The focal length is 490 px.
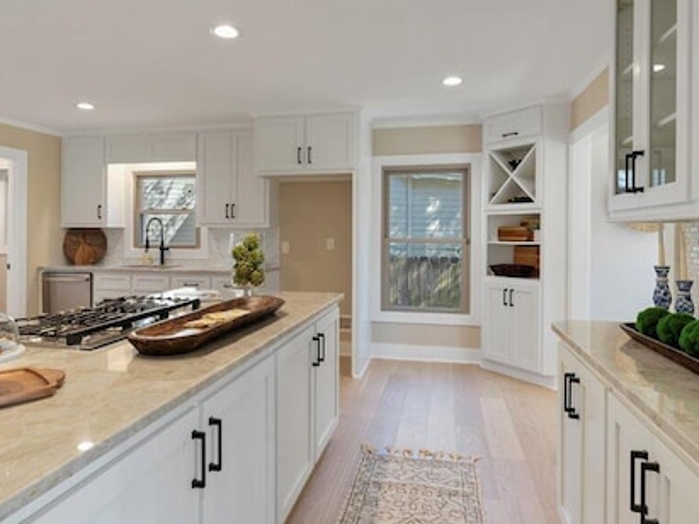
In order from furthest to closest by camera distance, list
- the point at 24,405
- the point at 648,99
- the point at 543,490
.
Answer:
the point at 543,490, the point at 648,99, the point at 24,405

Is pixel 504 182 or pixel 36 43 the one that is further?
pixel 504 182

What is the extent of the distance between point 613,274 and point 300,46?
307 centimetres

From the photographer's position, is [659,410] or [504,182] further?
[504,182]

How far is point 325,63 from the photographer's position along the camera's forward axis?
126 inches

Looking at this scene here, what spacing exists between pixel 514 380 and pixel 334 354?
2141 mm

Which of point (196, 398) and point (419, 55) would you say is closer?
point (196, 398)

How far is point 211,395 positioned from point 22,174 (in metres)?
4.69

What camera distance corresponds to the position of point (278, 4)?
233 centimetres

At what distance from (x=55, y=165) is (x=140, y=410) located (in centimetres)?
519

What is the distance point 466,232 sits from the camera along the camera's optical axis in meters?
5.03

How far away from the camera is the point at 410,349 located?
5130mm

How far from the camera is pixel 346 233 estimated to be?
5.38m

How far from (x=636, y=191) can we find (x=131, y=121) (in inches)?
182

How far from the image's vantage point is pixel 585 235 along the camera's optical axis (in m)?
4.14

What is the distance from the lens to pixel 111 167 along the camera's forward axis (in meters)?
5.31

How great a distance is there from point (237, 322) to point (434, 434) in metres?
1.92

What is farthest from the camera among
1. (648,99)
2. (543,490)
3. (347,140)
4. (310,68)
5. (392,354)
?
(392,354)

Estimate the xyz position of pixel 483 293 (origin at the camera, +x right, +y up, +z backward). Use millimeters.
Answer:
(1264, -284, -4757)

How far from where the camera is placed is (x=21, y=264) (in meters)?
4.90

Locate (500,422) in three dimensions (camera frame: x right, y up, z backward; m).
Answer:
(1.04, -1.10, -3.56)

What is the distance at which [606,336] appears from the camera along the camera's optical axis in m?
2.06

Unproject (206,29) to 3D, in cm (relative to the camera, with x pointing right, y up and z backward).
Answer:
(-80, 130, -263)
